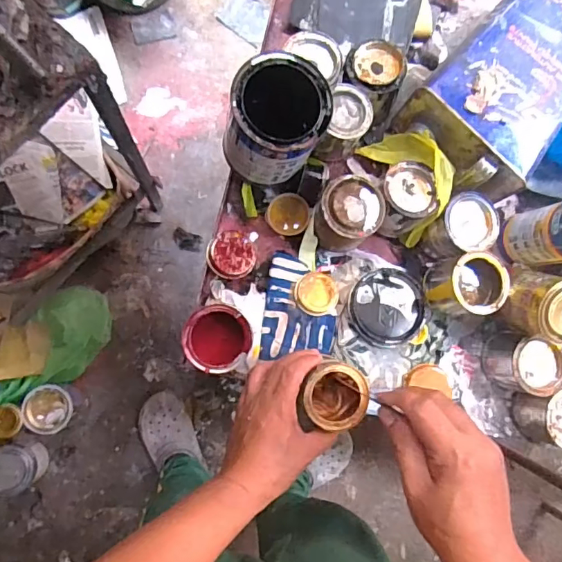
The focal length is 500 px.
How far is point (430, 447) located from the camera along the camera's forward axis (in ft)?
1.159

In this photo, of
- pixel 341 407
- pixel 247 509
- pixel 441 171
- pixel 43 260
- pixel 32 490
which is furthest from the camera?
pixel 32 490

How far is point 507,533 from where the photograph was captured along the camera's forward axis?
1.179ft

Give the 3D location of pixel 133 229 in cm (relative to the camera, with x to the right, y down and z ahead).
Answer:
(-36.7, -12.9, 125.7)

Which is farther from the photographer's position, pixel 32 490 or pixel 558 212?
pixel 32 490

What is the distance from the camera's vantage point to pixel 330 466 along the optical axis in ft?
4.113

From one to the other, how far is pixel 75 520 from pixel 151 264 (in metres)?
0.635

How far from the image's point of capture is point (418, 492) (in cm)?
36.1

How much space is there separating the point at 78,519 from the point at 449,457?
3.683ft

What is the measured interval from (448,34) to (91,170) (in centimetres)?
71.5

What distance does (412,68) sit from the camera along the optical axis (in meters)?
0.654

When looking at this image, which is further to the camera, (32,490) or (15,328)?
(32,490)

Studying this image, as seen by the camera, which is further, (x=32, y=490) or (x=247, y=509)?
(x=32, y=490)

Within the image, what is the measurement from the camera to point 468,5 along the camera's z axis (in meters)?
0.692

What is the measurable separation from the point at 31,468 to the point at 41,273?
1.420 ft

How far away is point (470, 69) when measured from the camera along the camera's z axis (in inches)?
22.03

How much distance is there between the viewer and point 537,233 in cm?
58.7

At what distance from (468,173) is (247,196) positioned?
0.270 meters

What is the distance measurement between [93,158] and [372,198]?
2.238 feet

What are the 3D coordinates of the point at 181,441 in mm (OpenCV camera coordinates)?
(-233, 377, 1175)

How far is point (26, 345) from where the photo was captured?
42.37 inches

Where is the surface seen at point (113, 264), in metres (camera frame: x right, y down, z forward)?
(-0.413, -0.040, 1.241)

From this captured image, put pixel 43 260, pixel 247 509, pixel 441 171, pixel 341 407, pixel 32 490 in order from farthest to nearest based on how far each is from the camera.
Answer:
pixel 32 490
pixel 43 260
pixel 441 171
pixel 341 407
pixel 247 509
